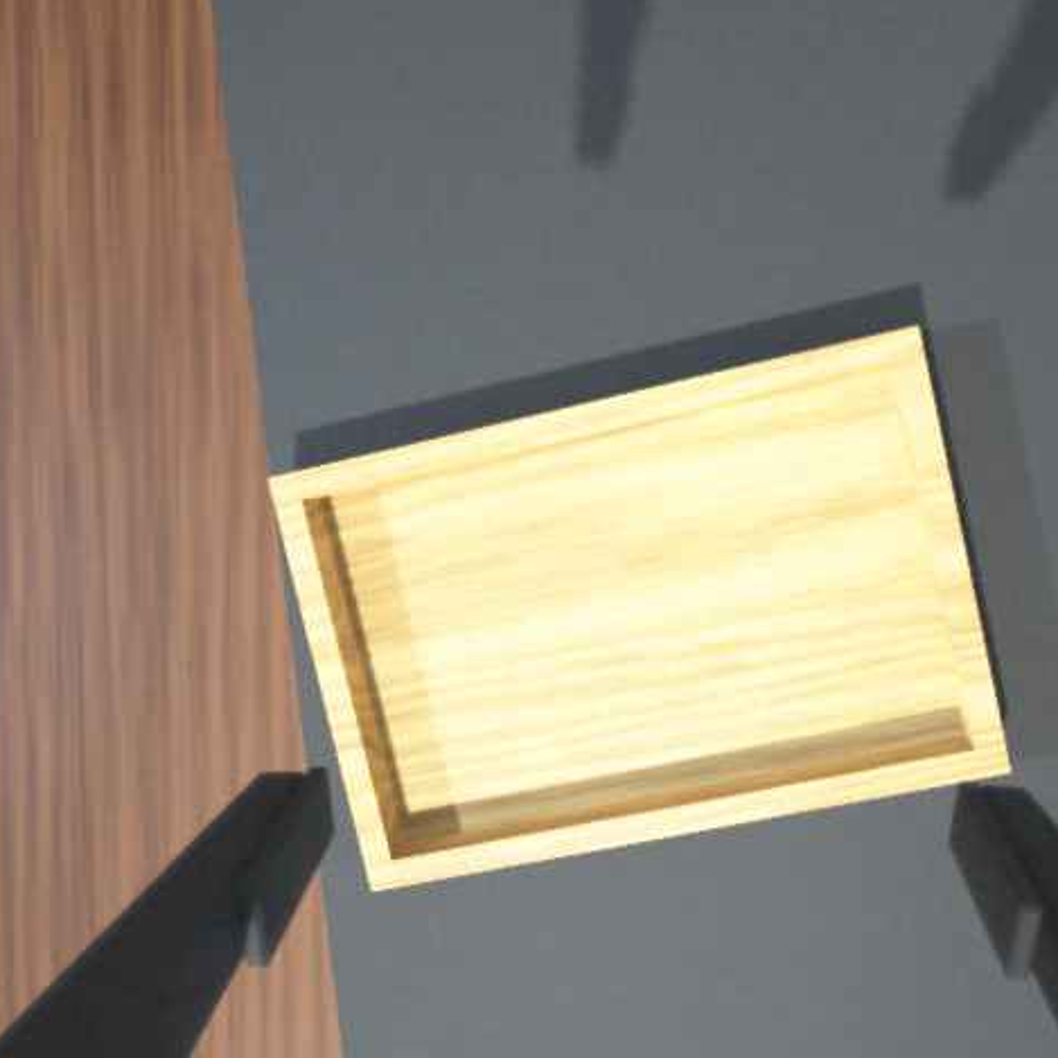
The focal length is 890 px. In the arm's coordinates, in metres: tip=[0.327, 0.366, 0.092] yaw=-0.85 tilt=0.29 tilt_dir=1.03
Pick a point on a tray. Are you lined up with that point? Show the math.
Tray: pixel (646, 614)
Spot straight below the gripper: (689, 624)
Offset right in the image ≈ -0.012 m
Offset up in the image ≈ 0.003 m
Image right, in the arm's axes = (cos(yaw), sin(yaw)) = (cos(-0.85), sin(-0.85)) = (0.660, -0.751)
Image up, in the arm's axes = (-sin(yaw), cos(yaw)) = (0.751, 0.660)
Move = offset right × image right + offset up × image up = -0.012 × (0.660, -0.751) + 0.003 × (0.751, 0.660) = (-0.006, 0.011) m
Goal = tip + move = (0.327, 0.366) + (-0.006, 0.011) = (0.321, 0.377) m
Distance to move = √((-0.006)² + 0.011²) = 0.013 m
Lined up (within 0.02 m)? 0.013 < 0.02, so yes
